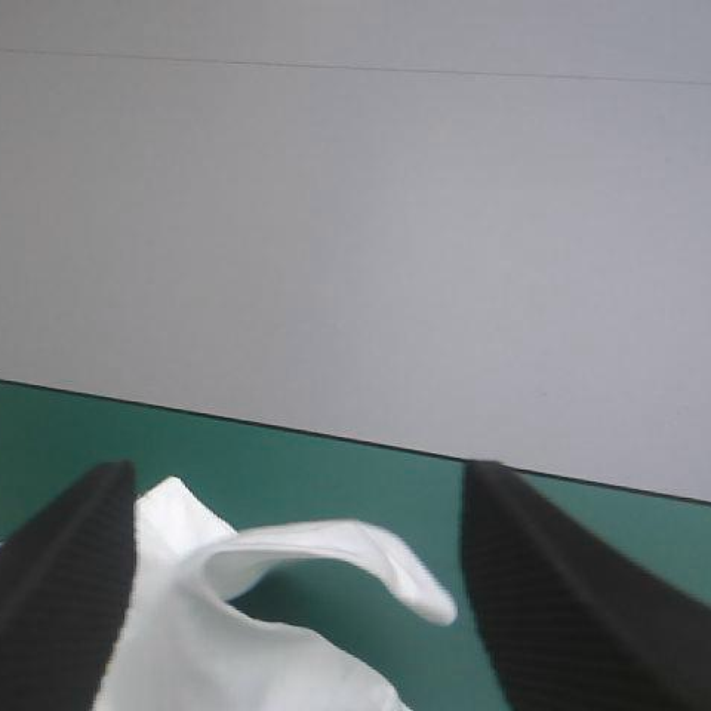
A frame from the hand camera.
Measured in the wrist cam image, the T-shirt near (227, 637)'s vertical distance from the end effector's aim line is 156 millimeters down.
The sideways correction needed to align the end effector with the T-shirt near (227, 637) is 25 millimeters left.
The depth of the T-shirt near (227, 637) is 304 millimeters.
